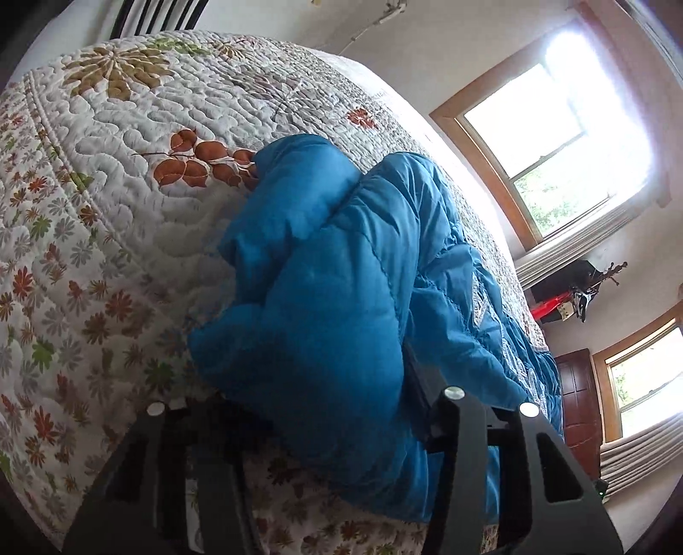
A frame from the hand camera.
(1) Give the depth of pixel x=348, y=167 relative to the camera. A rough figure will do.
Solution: 5 inches
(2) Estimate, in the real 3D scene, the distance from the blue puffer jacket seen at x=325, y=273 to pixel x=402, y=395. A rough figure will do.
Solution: 2 inches
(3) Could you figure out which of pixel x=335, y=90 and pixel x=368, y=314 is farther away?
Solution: Pixel x=335, y=90
